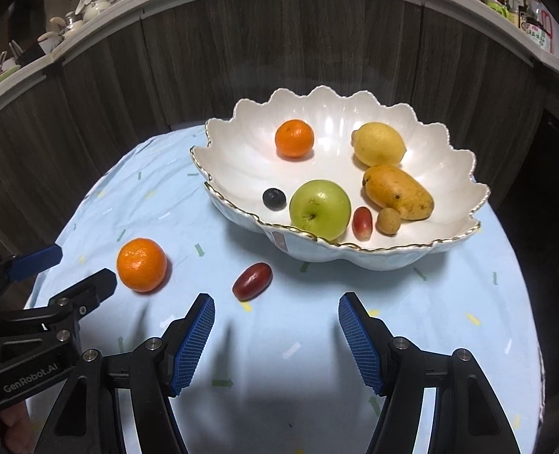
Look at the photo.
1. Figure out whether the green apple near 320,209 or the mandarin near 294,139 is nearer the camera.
The green apple, by the look of it.
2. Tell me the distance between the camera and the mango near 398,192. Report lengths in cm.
It's roughly 18.7 cm from the lens.
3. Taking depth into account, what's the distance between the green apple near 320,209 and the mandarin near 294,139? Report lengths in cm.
Roughly 12.3 cm.
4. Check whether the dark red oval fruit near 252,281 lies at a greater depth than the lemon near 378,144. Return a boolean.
False
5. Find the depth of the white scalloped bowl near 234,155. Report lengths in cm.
The white scalloped bowl near 234,155 sits about 24.3 cm away.
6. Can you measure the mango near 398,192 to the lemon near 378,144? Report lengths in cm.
About 6.9 cm.
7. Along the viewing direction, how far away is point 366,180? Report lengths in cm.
Somewhere near 20.8 cm.
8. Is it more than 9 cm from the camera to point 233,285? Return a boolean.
True
